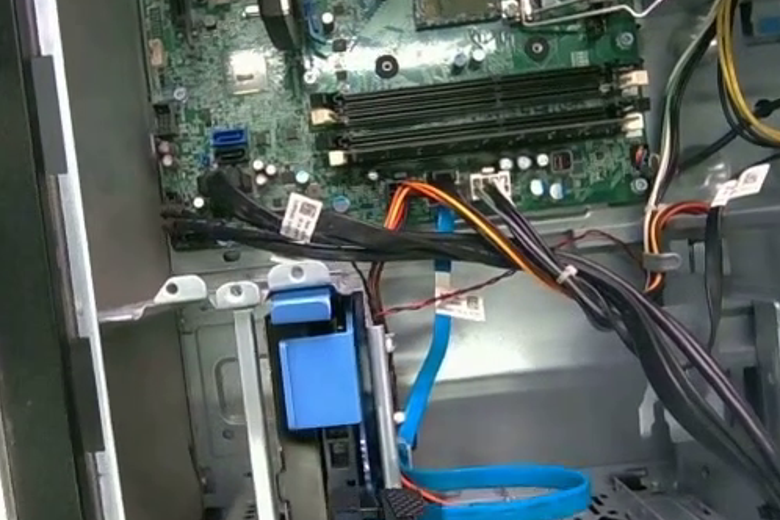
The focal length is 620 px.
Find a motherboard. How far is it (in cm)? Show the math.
Pixel: (343, 47)
Edge pixels: (148, 58), (639, 58)
Apparent size = 639 − 148 = 491 px
Actual size ≈ 24.6 cm
Distance = focal length × actual size ÷ apparent size = 620 × 24.6 ÷ 491 = 31.1 cm
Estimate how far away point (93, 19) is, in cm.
24.1
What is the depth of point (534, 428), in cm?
33.6
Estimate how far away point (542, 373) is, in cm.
33.5
